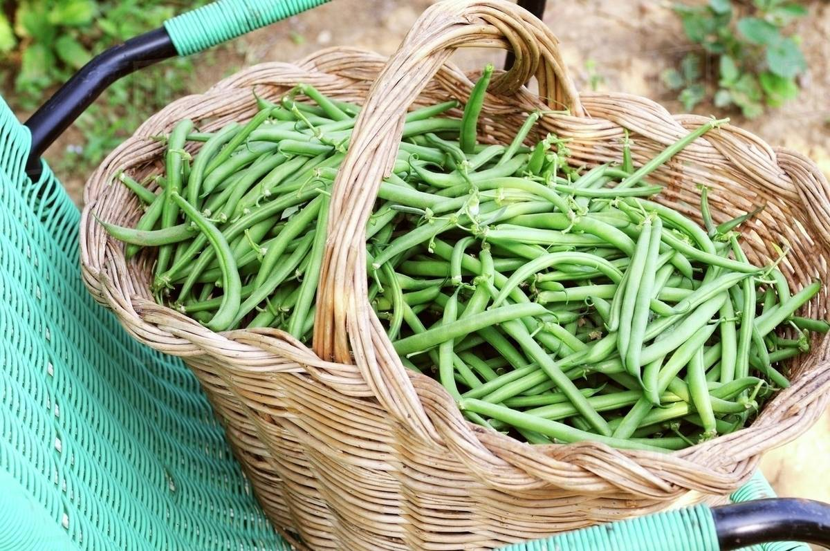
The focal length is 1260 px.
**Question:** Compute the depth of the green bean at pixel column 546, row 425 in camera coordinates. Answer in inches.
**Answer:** 29.4 inches

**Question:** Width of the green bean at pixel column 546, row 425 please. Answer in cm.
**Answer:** 0.8 centimetres

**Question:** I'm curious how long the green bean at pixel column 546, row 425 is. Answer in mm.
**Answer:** 125 millimetres

